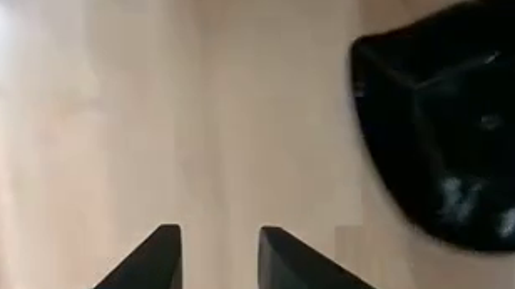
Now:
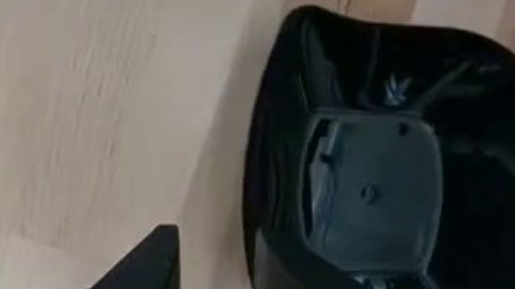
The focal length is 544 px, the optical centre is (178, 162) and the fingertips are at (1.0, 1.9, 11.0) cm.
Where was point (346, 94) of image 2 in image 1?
[413, 75]
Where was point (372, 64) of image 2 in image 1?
[425, 46]
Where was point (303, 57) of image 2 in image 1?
[374, 65]
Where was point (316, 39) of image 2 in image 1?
[373, 53]
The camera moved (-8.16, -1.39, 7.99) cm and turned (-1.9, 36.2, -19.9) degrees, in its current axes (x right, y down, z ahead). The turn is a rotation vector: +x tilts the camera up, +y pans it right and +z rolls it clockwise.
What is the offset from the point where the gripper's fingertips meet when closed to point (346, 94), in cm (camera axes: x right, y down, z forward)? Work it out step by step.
Match in image 1: (413, 75)
Lens distortion: small
Without the rotation = (413, 75) rotated by (1.9, -36.2, 19.9) degrees = (79, 84)
Shift in x = 79 - 346 = -267 px
Pixels from centre = 79 - 178 = -99 px
Depth = (focal length · move right - pixels from centre · move ahead) / shift = (544 · (-8.16) - (-99) · 7.99) / (-267) = (-4439.04 - (-791.01)) / (-267) = -3648.03 / (-267) = 13.7 cm
Right of the camera = (x - centre x) · depth / focal length = (346 - 178) · 13.7 / 544 = 4.2 cm
Down from the camera = (y - centre y) · depth / focal length = (94 - 162) · 13.7 / 544 = -1.7 cm
From the fingertips = (right, down, depth) - fingertips = (4.2, -1.7, 13.7) - (1.0, 1.9, 11.0) = (3.2, -3.6, 2.7) cm
Is that point where the fingertips would close? no
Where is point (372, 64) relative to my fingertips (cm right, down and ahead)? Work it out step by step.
Match in image 1: (425, 46)
Lens distortion: small
Without the rotation = (425, 46) rotated by (1.9, -36.2, 19.9) degrees = (97, 64)
Shift in x = 97 - 372 = -275 px
Pixels from centre = 97 - 178 = -81 px
Depth = (focal length · move right - pixels from centre · move ahead) / shift = (544 · (-8.16) - (-81) · 7.99) / (-275) = (-4439.04 - (-647.19)) / (-275) = -3791.85 / (-275) = 13.8 cm
Right of the camera = (x - centre x) · depth / focal length = (372 - 178) · 13.8 / 544 = 4.9 cm
Down from the camera = (y - centre y) · depth / focal length = (64 - 162) · 13.8 / 544 = -2.5 cm
From the fingertips = (right, down, depth) - fingertips = (4.9, -2.5, 13.8) - (1.0, 1.9, 11.0) = (3.9, -4.4, 2.8) cm
Is that point where the fingertips would close? no
